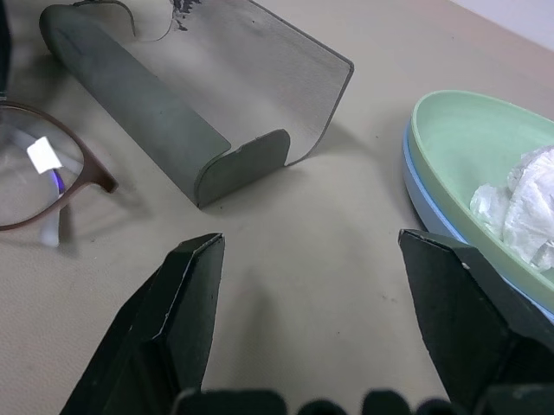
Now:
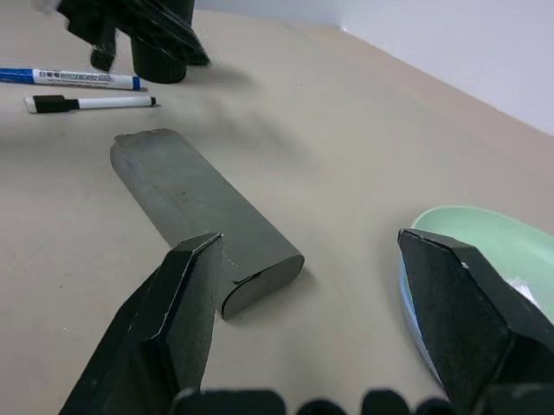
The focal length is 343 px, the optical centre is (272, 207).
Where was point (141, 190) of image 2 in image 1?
[86, 67]
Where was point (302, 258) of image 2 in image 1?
[288, 137]
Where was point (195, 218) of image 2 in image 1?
[156, 90]
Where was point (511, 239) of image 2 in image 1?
[512, 129]
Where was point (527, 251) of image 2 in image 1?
[528, 141]
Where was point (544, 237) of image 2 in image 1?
[547, 123]
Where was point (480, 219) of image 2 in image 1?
[482, 106]
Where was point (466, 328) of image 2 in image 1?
on the gripper
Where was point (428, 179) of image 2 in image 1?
[420, 78]
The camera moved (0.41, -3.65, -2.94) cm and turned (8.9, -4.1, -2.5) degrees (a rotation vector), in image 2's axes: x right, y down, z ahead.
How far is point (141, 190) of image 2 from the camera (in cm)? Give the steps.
Match in image 1: (86, 67)
Lens distortion: small
Without the rotation = (86, 67) rotated by (-8.9, 4.1, 2.5) degrees = (129, 123)
Parallax in y = 123 - 190 = -67 px
Pixels from centre = 123 - 207 = -84 px
Depth = (focal length * move down - pixels from centre * move ahead) / parallax = (343 * (-3.65) - (-84) * (-2.94)) / (-67) = (-1251.95 - 246.96) / (-67) = -1498.91 / (-67) = 22.4 cm
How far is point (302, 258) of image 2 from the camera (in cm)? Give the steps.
Match in image 1: (288, 137)
Lens distortion: small
Without the rotation = (288, 137) rotated by (-8.9, 4.1, 2.5) degrees = (314, 192)
Parallax in y = 192 - 258 = -66 px
Pixels from centre = 192 - 207 = -15 px
Depth = (focal length * move down - pixels from centre * move ahead) / parallax = (343 * (-3.65) - (-15) * (-2.94)) / (-66) = (-1251.95 - 44.1) / (-66) = -1296.05 / (-66) = 19.6 cm
